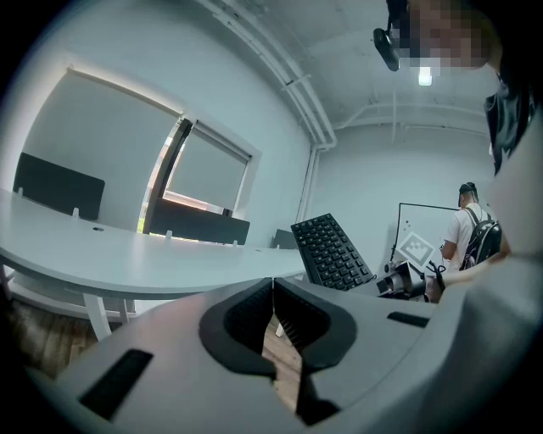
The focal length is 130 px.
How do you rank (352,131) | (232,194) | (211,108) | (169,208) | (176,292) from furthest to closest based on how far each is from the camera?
(352,131), (232,194), (211,108), (169,208), (176,292)

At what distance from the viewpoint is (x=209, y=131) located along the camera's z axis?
703mm

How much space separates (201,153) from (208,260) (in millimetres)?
651

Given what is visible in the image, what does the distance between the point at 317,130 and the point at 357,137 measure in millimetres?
743

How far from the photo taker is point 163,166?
1.846 ft

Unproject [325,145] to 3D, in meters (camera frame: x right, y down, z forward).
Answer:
(0.813, -1.094, 1.734)

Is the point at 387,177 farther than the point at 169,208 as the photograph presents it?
Yes

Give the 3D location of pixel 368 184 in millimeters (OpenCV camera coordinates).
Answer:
(1396, -467, 1573)

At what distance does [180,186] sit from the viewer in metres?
0.669

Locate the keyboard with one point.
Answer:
(331, 249)

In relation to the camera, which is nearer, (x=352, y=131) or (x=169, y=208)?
(x=169, y=208)

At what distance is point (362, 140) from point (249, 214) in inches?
83.40

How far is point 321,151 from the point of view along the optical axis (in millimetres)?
1783

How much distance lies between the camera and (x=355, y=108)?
1278mm

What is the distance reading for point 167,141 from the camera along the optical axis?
1.745ft

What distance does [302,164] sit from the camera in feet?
4.968

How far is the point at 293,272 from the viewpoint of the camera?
686 millimetres

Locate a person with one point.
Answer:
[461, 227]

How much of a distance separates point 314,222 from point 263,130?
100.2 cm
